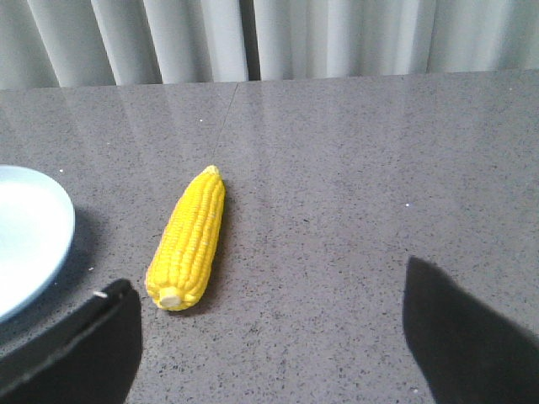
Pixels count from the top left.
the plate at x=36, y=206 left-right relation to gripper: Left.
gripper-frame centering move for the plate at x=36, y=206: 10 in to the left and 4 in down.
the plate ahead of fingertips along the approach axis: 12 in.
